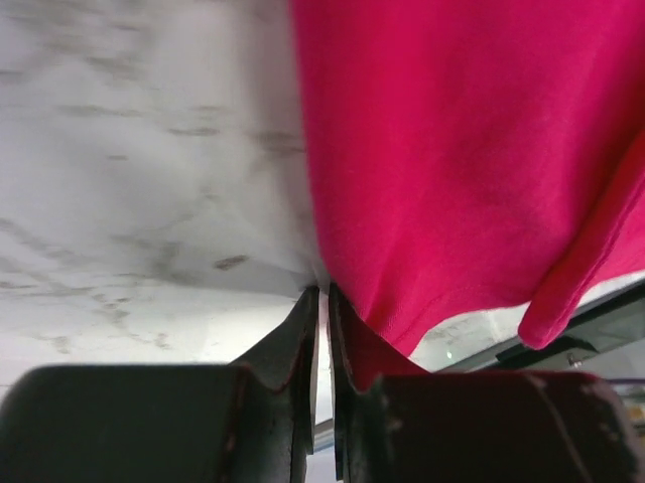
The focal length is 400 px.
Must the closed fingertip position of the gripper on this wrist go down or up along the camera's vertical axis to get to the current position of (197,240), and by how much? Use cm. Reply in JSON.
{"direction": "up", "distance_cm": 1.9}

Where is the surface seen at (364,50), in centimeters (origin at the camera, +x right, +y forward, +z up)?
(0.7, 7.2, 3.5)

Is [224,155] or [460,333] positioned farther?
[460,333]

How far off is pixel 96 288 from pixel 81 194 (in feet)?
0.14

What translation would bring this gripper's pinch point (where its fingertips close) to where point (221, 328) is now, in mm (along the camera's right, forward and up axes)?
(-42, 12, -16)

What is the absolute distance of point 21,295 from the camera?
0.11 metres

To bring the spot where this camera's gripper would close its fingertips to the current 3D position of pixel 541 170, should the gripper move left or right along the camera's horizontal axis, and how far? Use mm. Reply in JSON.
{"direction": "right", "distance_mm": 62}

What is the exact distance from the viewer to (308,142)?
0.289 ft

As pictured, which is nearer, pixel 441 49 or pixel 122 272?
pixel 441 49

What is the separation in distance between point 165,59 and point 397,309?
0.12 meters

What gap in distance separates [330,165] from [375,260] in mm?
43

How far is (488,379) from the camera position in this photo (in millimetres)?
33

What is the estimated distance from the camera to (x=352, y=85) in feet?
0.25

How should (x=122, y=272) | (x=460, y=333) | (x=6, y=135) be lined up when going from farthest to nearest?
(x=460, y=333)
(x=122, y=272)
(x=6, y=135)

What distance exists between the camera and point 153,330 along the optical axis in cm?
15.0

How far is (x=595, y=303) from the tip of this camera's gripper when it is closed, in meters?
0.20

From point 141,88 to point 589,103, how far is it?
103 mm

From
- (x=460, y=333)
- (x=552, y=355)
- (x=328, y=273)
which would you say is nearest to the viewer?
(x=328, y=273)

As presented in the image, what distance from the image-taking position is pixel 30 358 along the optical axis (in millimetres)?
149

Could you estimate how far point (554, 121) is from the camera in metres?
0.10

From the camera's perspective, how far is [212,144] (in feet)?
0.27

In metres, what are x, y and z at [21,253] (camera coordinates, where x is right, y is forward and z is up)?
(-0.078, 0.099, -0.003)

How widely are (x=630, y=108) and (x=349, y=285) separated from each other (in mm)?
93

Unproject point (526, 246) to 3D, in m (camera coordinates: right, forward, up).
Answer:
(0.073, 0.144, -0.001)

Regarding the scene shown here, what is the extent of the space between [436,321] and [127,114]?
152 mm

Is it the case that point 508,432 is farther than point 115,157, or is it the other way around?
point 115,157

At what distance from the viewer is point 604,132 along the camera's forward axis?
0.360 ft
